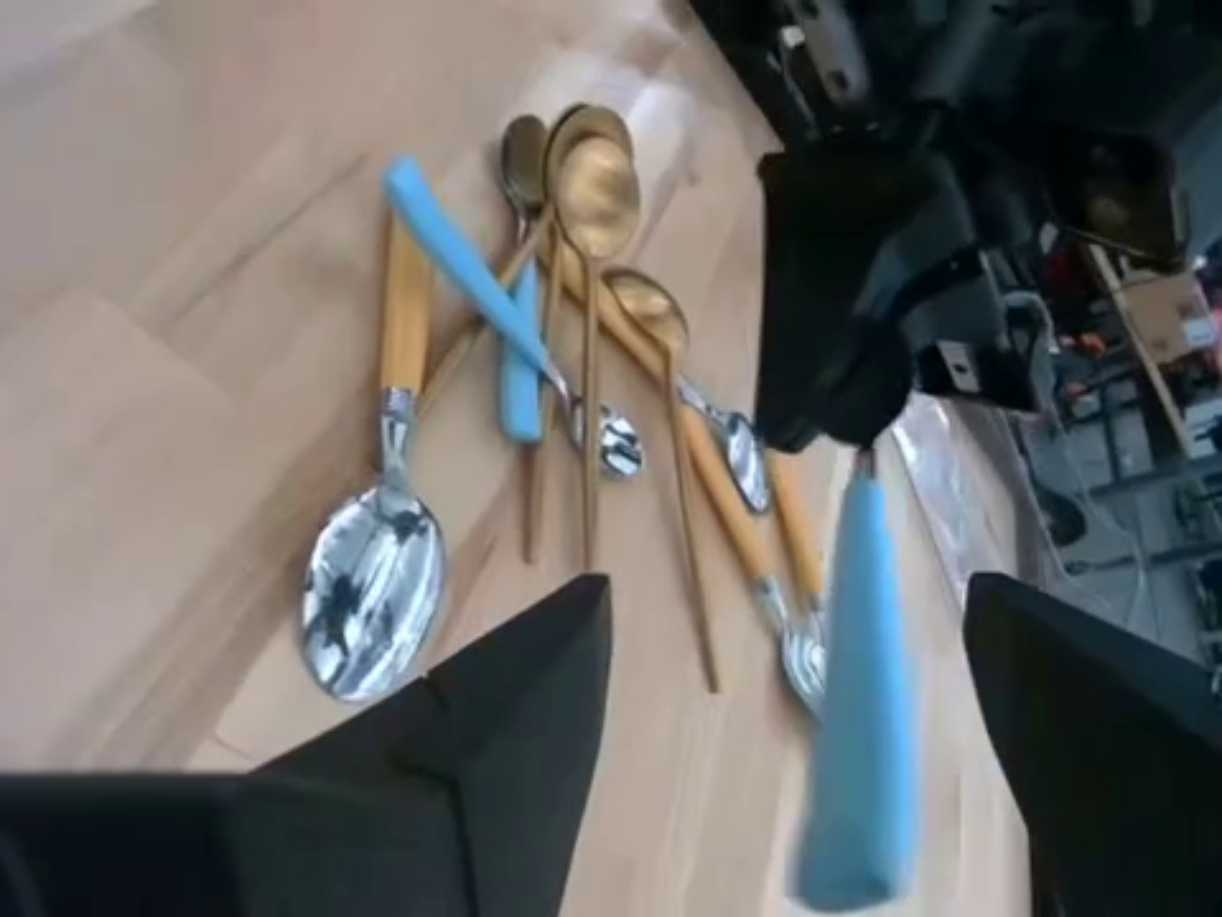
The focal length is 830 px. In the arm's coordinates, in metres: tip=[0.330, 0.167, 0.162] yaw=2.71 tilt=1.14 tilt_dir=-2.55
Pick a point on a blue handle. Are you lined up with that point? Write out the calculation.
Blue handle: pixel (434, 230)
Where the gripper would land if lowered straight down: (241, 759)
Gap right in the picture ≈ 0.004 m
Gap up in the picture ≈ 0.167 m
Picture right, in the arm's axes = (cos(yaw), sin(yaw)) = (cos(2.71), sin(2.71)) = (-0.908, 0.418)
Picture up, in the arm's axes = (-sin(yaw), cos(yaw)) = (-0.418, -0.908)
Move = gap right × picture right + gap up × picture up = 0.004 × (-0.908, 0.418) + 0.167 × (-0.418, -0.908) = (-0.073, -0.150) m
New position = tip + move = (0.330, 0.167) + (-0.073, -0.150) = (0.257, 0.017) m
Distance to move = √((-0.073)² + (-0.150)²) = 0.167 m
Lined up (within 0.02 m)? 0.167 ≥ 0.02, so no
